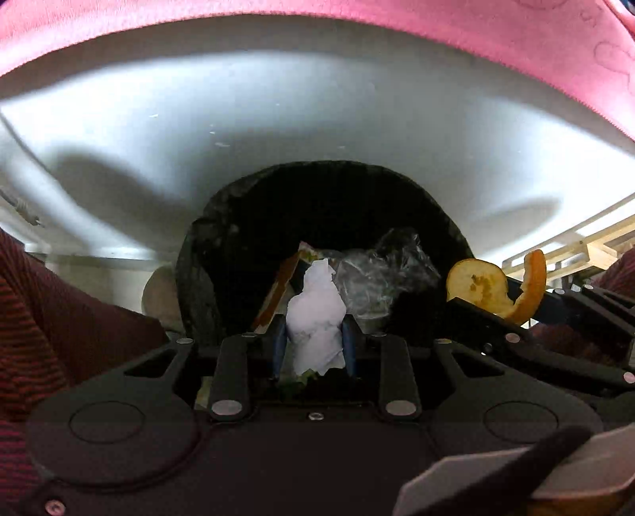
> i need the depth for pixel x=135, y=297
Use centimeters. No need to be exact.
62 cm, roughly.
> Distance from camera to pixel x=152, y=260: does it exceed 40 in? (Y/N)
N.
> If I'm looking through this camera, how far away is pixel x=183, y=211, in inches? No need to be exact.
Around 15 in.
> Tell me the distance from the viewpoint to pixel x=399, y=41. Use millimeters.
Somewhere near 159 mm.
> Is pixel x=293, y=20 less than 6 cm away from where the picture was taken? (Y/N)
N.
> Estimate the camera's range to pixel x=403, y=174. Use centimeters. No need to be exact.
I'd estimate 30 cm.
